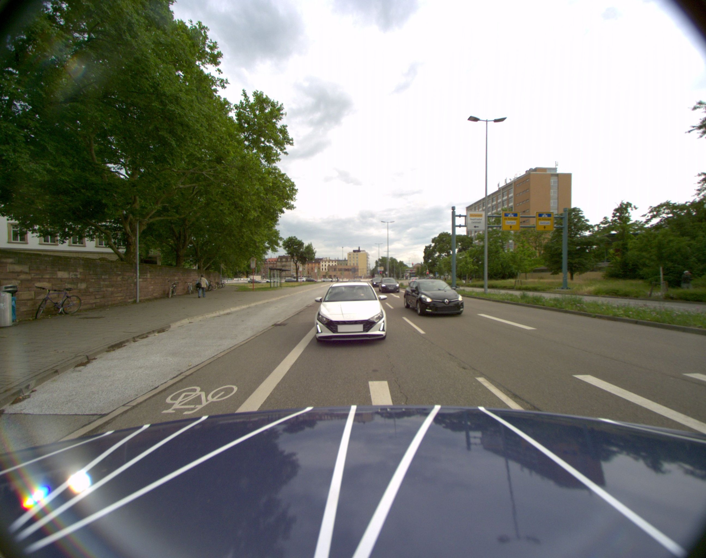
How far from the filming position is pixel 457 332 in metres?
7.29

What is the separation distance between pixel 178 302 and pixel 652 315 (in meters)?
21.1

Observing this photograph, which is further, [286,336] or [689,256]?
[689,256]

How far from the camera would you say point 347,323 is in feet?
18.2

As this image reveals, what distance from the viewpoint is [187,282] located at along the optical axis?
20.7m

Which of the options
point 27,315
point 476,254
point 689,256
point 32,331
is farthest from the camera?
point 476,254

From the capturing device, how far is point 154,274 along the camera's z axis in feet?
51.1

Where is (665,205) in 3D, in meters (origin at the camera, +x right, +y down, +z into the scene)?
(33.36, -8.15, 26.60)

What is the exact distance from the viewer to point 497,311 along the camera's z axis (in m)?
11.0

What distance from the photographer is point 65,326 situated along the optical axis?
25.7 feet

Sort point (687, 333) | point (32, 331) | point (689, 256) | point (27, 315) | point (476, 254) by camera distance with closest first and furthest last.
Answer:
point (687, 333)
point (32, 331)
point (27, 315)
point (689, 256)
point (476, 254)

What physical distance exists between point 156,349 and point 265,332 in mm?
2889

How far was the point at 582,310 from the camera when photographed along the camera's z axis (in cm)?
885

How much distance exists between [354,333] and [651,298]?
2164 centimetres

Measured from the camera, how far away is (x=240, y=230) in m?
21.4

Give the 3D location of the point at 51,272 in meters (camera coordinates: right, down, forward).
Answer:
(-11.08, -0.35, 9.07)

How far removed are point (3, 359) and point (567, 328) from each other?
44.4 ft

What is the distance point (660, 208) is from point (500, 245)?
22.6 m

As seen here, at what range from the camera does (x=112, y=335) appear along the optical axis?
693cm

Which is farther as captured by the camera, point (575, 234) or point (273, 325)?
point (575, 234)

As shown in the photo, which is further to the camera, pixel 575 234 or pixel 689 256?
pixel 575 234

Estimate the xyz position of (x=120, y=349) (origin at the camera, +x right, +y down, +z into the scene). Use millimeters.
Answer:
(-5580, 1607, 5912)

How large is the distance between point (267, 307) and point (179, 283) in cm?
954
